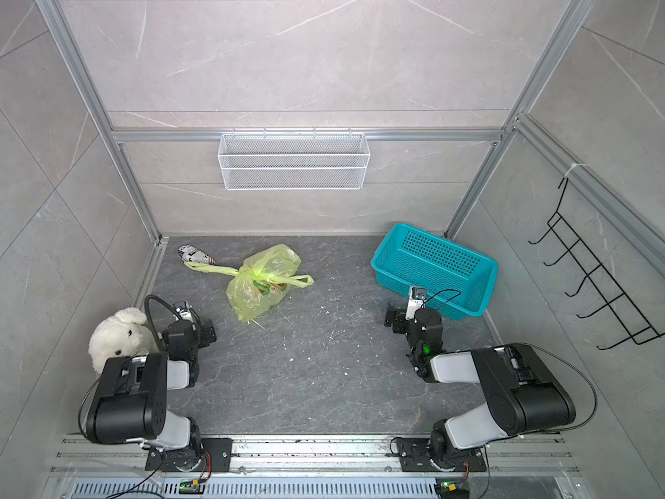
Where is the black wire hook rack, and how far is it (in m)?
(640, 330), 0.586 m
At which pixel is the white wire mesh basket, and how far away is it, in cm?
(332, 164), 90.0 cm
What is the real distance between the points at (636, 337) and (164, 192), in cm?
129.6
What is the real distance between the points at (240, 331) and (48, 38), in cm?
88.2
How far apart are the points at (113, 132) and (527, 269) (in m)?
1.288
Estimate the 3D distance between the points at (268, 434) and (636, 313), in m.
0.823
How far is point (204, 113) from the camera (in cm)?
90.0
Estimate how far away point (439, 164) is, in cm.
103.3
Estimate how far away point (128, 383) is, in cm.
51.3
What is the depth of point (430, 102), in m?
0.878
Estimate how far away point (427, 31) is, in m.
0.746
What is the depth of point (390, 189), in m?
1.098
